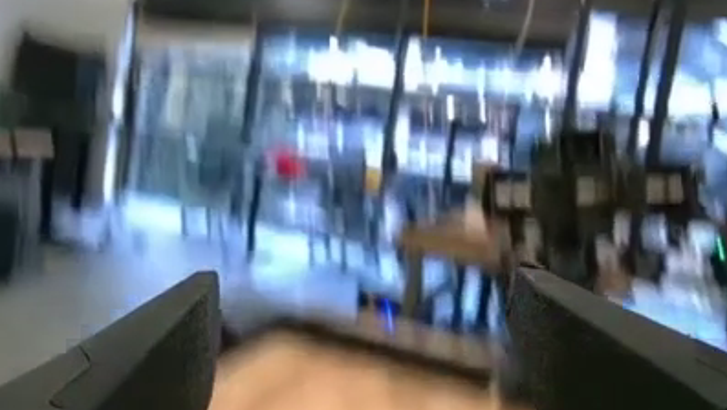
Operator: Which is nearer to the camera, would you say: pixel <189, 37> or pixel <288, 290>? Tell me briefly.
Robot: Pixel <288, 290>, it seems.
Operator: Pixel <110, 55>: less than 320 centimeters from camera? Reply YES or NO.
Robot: NO
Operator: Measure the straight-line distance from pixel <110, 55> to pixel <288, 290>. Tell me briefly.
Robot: About 247 centimeters, straight-line.
